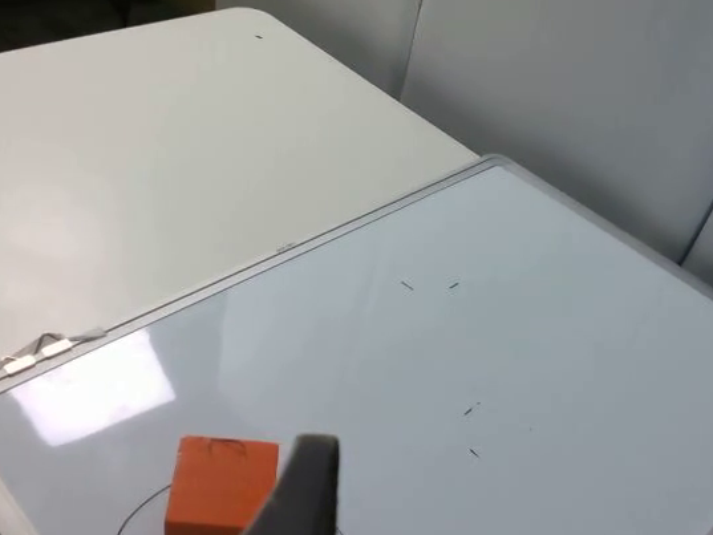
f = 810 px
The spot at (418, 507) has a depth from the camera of 51.8 centimeters.
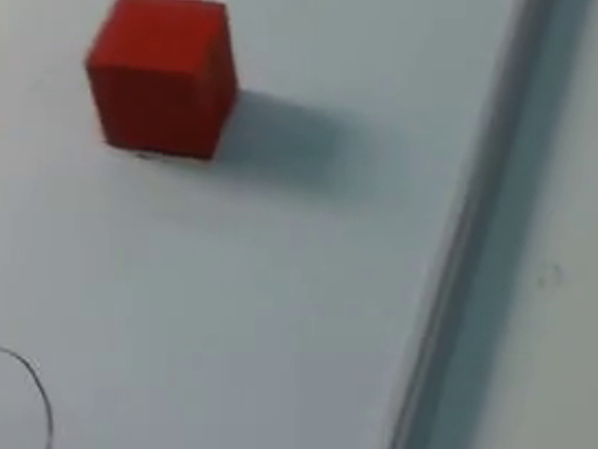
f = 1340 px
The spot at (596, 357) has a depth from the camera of 51.2 centimeters.
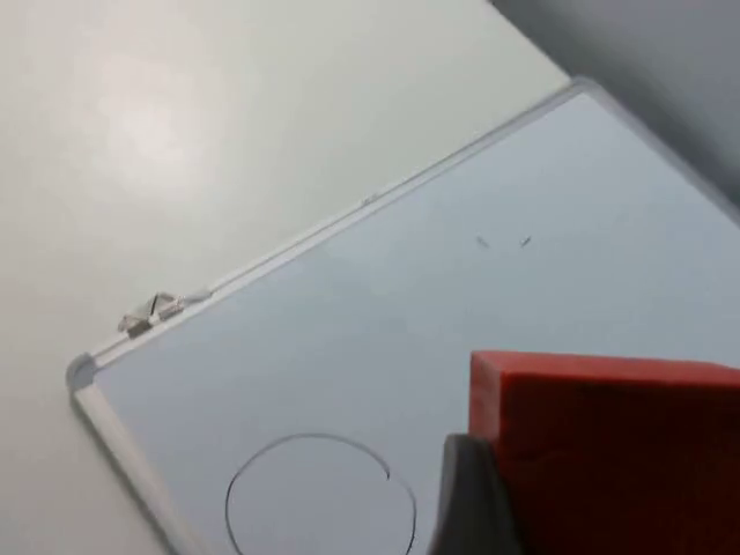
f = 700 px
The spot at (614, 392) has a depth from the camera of 10.7 centimeters.
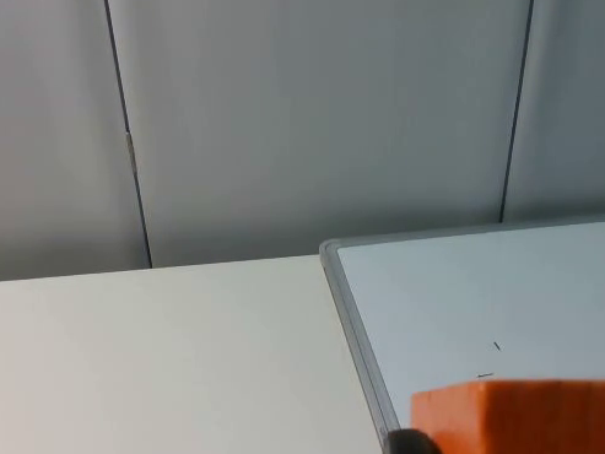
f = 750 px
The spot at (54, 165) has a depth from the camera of 79.4 centimeters.
